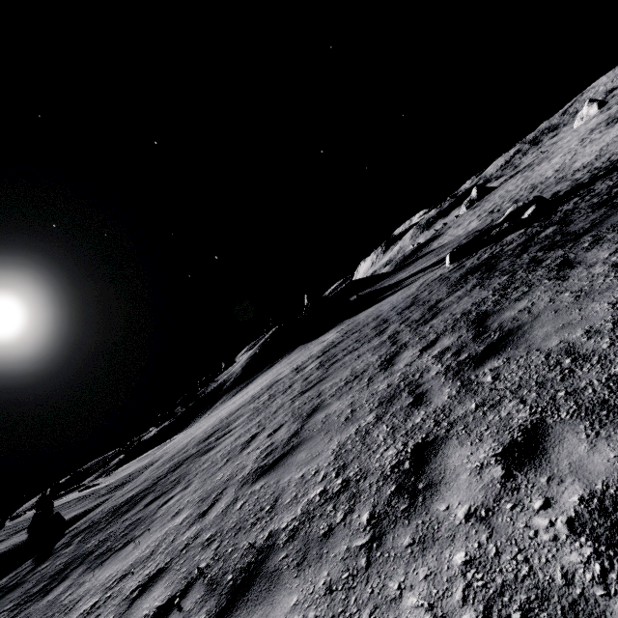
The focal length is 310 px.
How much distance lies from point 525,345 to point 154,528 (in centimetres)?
761

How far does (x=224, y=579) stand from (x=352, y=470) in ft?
5.94

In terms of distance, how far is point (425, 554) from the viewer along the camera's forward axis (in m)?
2.27

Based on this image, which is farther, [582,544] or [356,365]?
[356,365]

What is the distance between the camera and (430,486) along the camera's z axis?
9.43 ft

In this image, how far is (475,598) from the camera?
1.83m

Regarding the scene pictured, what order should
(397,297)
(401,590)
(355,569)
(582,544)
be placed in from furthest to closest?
(397,297)
(355,569)
(401,590)
(582,544)

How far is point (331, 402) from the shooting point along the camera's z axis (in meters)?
7.01

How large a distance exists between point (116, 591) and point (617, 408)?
670 centimetres

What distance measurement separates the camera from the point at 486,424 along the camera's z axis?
10.6 feet

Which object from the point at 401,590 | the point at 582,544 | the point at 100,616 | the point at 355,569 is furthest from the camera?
the point at 100,616

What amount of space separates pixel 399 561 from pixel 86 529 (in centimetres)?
1076

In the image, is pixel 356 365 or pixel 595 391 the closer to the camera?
pixel 595 391

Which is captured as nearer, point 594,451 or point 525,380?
point 594,451

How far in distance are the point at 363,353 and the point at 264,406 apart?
15.2ft

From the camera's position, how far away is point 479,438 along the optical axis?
308cm

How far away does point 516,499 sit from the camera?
226cm

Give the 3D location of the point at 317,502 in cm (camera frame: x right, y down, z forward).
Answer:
(10, 231, 369)

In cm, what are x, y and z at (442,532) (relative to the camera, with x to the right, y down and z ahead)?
(102, 171, 236)

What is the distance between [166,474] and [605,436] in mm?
11494

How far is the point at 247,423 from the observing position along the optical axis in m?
10.6

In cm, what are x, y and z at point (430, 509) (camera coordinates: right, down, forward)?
(103, 170, 263)

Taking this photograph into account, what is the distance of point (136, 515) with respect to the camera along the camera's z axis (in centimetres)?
797
